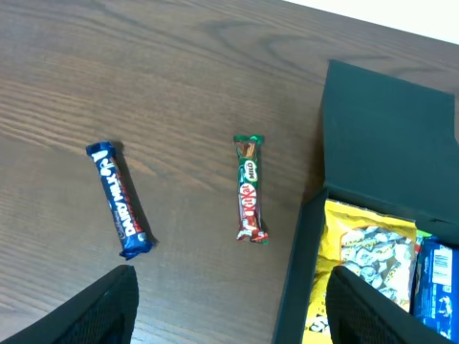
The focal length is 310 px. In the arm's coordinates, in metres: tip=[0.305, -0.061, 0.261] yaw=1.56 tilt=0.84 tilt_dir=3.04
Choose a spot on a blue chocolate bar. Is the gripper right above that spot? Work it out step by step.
Blue chocolate bar: at (137, 245)
Spot straight below the gripper: (201, 291)
Offset right in the image ≈ -0.073 m
Offset up in the image ≈ 0.046 m
Image right, in the arm's axes = (cos(yaw), sin(yaw)) = (cos(1.56), sin(1.56)) = (0.011, 1.000)
Image up, in the arm's axes = (-sin(yaw), cos(yaw)) = (-1.000, 0.011)
Move = offset right * image right + offset up * image up = -0.073 * (0.011, 1.000) + 0.046 * (-1.000, 0.011) = (-0.047, -0.072) m
Goal = tip + move = (0.305, -0.061) + (-0.047, -0.072) = (0.258, -0.133) m
Distance to move = sqrt((-0.047)^2 + (-0.072)^2) = 0.086 m
Lined up (within 0.02 m)? 0.086 >= 0.02, so no
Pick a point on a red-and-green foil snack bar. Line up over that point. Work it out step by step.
Red-and-green foil snack bar: at (248, 143)
Spot straight below the gripper: (201, 291)
Offset right in the image ≈ 0.049 m
Offset up in the image ≈ 0.172 m
Image right, in the arm's axes = (cos(yaw), sin(yaw)) = (cos(1.56), sin(1.56)) = (0.011, 1.000)
Image up, in the arm's axes = (-sin(yaw), cos(yaw)) = (-1.000, 0.011)
Move = offset right * image right + offset up * image up = 0.049 * (0.011, 1.000) + 0.172 * (-1.000, 0.011) = (-0.171, 0.051) m
Goal = tip + move = (0.305, -0.061) + (-0.171, 0.051) = (0.134, -0.010) m
Distance to move = sqrt((-0.171)^2 + 0.051^2) = 0.178 m
Already lined up (within 0.02 m)? 0.178 >= 0.02, so no
